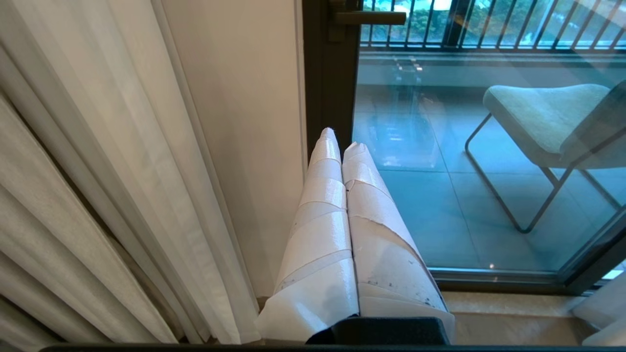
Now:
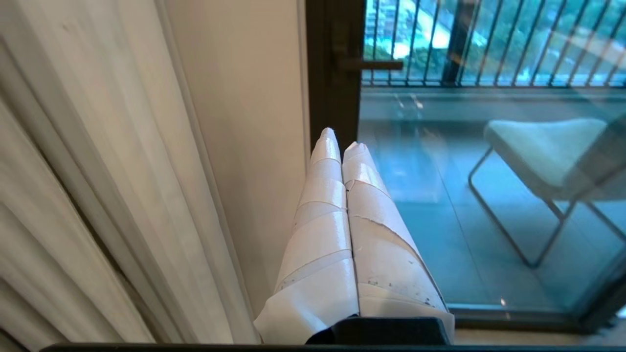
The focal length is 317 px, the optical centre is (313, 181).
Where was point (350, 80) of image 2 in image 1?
[348, 38]
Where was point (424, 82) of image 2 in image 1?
[424, 45]
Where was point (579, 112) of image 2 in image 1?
[582, 77]
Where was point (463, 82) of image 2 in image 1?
[465, 45]
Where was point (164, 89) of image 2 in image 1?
[151, 51]
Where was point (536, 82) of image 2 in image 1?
[539, 46]
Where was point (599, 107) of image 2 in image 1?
[602, 72]
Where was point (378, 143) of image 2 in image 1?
[375, 110]
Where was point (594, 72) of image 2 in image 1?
[600, 36]
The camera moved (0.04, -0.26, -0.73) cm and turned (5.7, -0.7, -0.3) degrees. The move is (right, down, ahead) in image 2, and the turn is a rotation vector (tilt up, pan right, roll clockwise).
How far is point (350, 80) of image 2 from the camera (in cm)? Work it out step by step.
Match in image 1: (348, 38)
Lens distortion: small
Without the rotation = (348, 38) rotated by (-5.7, 0.7, 0.3) degrees = (351, 74)
Parallax in y = 74 - 80 = -6 px, too small to triangulate
Depth by eye ≈ 63.5 cm
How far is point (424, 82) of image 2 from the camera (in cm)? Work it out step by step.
Match in image 1: (424, 45)
Lens distortion: small
Without the rotation = (424, 45) rotated by (-5.7, 0.7, 0.3) degrees = (425, 81)
Parallax in x = 425 - 424 = 1 px, too small to triangulate
Depth by eye ≈ 71.5 cm
